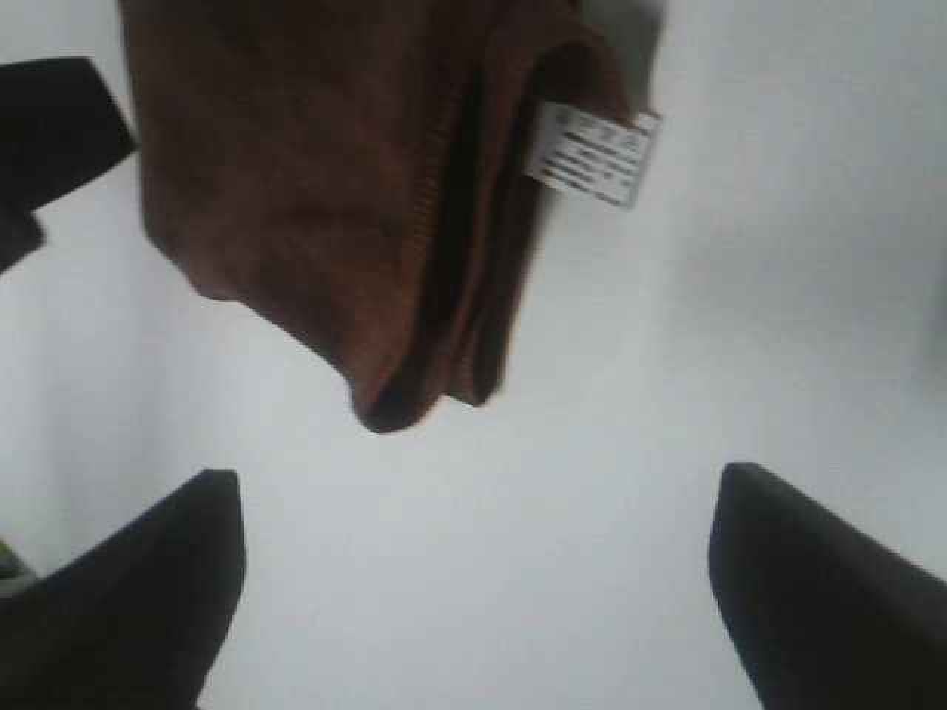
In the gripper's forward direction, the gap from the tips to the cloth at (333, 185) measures 11.4 cm.
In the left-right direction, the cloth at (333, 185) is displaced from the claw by 3.8 cm to the left.
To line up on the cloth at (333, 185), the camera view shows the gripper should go up.
